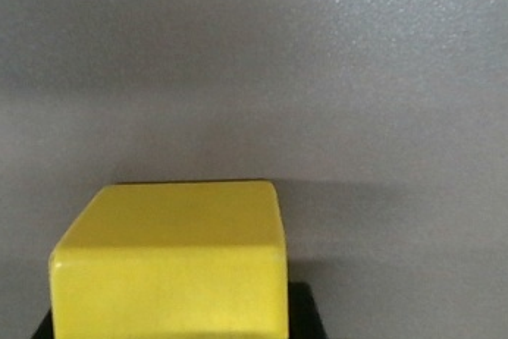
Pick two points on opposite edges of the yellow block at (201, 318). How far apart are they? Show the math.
Actual size ≈ 4.9 cm
Opposite edges: (53, 322), (286, 316)
Size in the image = √((286 - 53)² + (322 - 316)²) = 233 px
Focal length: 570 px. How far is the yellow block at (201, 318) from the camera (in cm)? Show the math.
Depth = focal length · actual size / size in the image = 570 · 4.9 / 233 = 12.0 cm
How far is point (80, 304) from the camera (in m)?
0.12
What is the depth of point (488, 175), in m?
0.16
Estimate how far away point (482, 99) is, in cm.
15.7
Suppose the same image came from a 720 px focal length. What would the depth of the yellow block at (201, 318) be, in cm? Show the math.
Depth = focal length · actual size / size in the image = 720 · 4.9 / 233 = 15.1 cm
